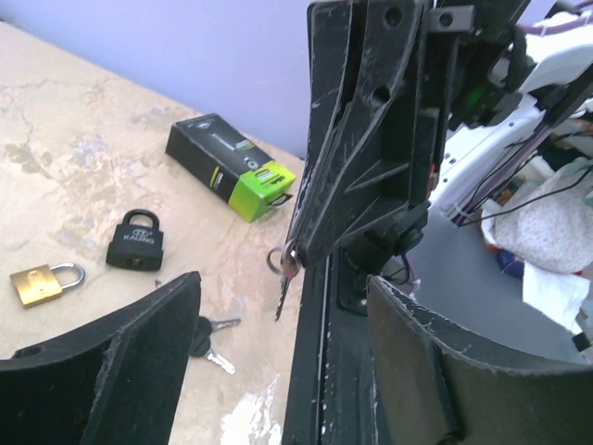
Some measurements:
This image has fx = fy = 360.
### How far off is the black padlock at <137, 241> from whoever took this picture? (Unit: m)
0.401m

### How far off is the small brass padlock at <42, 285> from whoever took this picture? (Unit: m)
0.340m

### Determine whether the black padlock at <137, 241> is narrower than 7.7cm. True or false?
True

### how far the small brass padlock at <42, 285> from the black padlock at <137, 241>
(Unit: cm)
9.7cm

